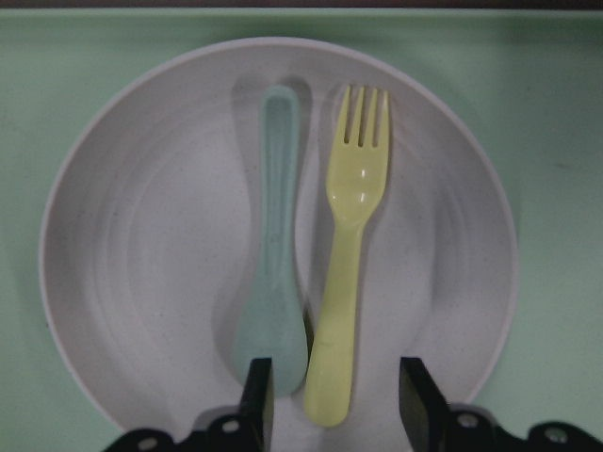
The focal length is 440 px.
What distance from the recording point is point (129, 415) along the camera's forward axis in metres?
0.205

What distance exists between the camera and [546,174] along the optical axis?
0.657 feet

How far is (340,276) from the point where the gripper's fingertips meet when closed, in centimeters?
5.2

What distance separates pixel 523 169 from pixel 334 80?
96mm

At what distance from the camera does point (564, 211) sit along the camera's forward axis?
0.204m

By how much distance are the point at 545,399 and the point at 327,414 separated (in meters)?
0.115

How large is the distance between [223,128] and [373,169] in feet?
0.223

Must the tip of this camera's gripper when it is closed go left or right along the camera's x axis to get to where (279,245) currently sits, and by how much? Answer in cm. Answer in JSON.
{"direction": "left", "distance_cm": 2.3}

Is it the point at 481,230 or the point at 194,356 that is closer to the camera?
the point at 481,230

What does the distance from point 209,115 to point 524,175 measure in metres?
0.144

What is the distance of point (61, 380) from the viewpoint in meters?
0.223

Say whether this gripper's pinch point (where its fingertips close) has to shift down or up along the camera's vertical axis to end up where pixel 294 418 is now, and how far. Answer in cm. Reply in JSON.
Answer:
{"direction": "down", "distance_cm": 4.2}

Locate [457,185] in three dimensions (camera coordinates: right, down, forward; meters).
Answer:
(0.067, -0.018, 0.190)

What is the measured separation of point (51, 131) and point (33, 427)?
6.10 inches

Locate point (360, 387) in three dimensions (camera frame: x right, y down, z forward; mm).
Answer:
(29, 82, 223)

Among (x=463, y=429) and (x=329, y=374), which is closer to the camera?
(x=463, y=429)

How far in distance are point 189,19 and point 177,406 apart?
7.24 inches

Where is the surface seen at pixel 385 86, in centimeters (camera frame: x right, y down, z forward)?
(3.3, -5.6, 17.5)

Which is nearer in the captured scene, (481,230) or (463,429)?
(463,429)

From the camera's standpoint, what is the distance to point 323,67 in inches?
6.96

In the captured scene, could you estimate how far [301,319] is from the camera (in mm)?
205

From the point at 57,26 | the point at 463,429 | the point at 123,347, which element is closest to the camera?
the point at 463,429

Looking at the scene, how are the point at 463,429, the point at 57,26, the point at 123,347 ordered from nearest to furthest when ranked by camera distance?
1. the point at 463,429
2. the point at 57,26
3. the point at 123,347

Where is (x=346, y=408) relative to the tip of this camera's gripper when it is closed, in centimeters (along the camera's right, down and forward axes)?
(0.9, 3.3, 5.7)

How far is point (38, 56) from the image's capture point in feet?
0.619

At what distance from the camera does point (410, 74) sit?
190 millimetres

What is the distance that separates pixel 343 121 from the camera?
0.606 feet
